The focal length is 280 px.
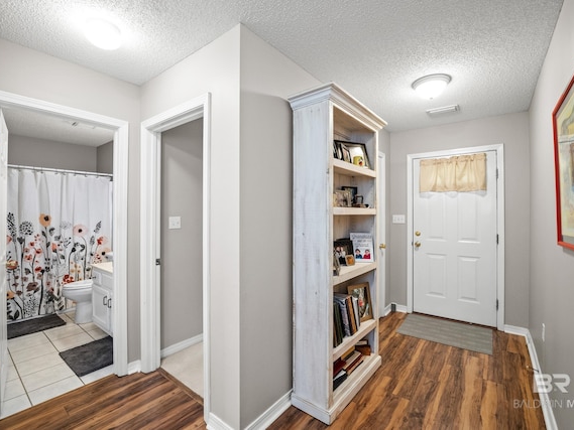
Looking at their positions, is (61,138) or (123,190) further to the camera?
(61,138)

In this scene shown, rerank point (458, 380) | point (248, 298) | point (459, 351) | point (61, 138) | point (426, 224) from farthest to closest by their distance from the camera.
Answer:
1. point (61, 138)
2. point (426, 224)
3. point (459, 351)
4. point (458, 380)
5. point (248, 298)

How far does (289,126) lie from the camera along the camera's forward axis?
1.97 meters

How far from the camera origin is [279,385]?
74.3 inches

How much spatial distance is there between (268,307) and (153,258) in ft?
3.79

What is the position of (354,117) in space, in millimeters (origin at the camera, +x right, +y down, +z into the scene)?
(500, -718, 2050)

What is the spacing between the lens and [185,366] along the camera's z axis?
248 cm

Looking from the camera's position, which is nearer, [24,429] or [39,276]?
[24,429]

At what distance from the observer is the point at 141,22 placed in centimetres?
165

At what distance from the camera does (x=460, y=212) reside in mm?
3323

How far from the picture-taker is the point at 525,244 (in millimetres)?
2946

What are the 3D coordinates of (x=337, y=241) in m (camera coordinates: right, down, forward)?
(0.42, 0.22, 2.30)

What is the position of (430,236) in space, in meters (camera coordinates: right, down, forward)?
(1.83, 0.27, 3.52)

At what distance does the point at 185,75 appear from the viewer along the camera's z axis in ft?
6.67

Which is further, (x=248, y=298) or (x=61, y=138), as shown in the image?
(x=61, y=138)

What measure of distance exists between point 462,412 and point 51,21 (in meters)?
3.50

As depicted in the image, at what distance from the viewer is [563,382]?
1.41 metres

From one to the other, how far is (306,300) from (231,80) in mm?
1470

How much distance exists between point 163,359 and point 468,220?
141 inches

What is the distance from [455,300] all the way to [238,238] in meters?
3.04

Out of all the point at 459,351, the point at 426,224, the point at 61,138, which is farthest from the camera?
the point at 61,138

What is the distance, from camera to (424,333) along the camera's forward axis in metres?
3.04

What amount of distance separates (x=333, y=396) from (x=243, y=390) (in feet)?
2.05
